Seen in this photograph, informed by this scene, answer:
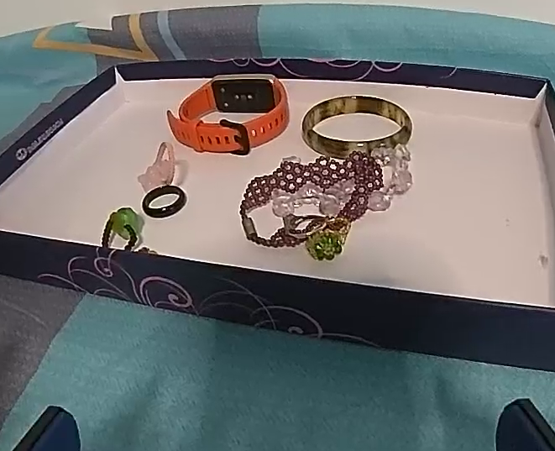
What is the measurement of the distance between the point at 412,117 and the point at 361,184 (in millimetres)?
92

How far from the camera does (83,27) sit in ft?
1.420

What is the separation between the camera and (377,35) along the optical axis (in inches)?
14.00

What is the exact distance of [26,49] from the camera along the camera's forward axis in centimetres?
46.0

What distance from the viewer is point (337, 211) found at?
232mm

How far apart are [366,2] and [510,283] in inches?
10.18

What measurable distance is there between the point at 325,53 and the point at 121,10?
0.651 ft

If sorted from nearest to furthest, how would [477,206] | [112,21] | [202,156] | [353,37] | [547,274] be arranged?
[547,274], [477,206], [202,156], [353,37], [112,21]

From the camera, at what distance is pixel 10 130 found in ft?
1.215

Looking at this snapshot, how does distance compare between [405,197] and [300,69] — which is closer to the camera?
[405,197]

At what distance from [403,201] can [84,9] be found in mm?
373

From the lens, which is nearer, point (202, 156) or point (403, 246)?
point (403, 246)

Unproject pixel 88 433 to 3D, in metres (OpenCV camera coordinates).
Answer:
(-0.066, 0.071, 0.160)

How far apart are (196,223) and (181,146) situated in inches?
3.07

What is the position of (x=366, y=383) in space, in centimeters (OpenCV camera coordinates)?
(3.0, 5.3, 16.5)

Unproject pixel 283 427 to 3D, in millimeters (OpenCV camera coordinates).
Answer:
(2, 65, 156)

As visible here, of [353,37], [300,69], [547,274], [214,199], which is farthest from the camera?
[353,37]

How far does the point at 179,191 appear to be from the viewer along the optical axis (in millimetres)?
259

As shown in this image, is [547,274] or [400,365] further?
[547,274]

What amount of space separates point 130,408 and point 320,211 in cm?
12.0

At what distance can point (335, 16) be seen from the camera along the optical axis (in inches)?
14.31

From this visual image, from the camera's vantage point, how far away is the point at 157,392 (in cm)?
17.2

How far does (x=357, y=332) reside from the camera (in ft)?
0.566
